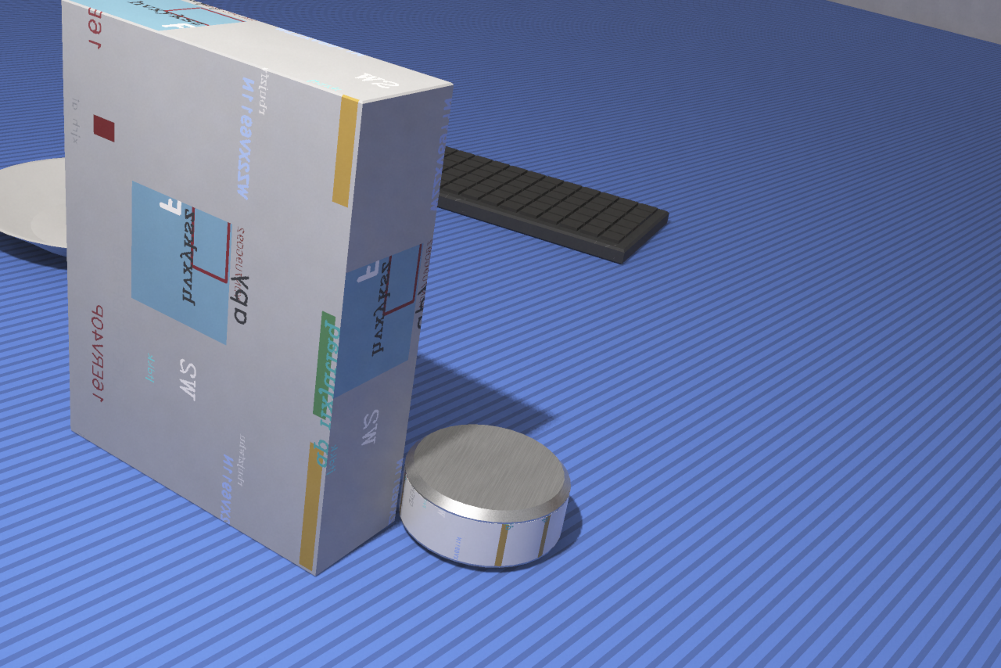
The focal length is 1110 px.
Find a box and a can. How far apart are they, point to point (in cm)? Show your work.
Box: at (247, 263), depth ≈ 47.7 cm
Can: at (483, 496), depth ≈ 53.4 cm
Offset across the image ≈ 14.8 cm
Depth offset = 53.4 - 47.7 = 5.7 cm
Total distance = √(offset across the image² + depth offset²) = √(14.8² + 5.7²) = 15.9 cm
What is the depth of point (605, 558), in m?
0.562
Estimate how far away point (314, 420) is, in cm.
48.3
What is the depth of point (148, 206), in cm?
50.1
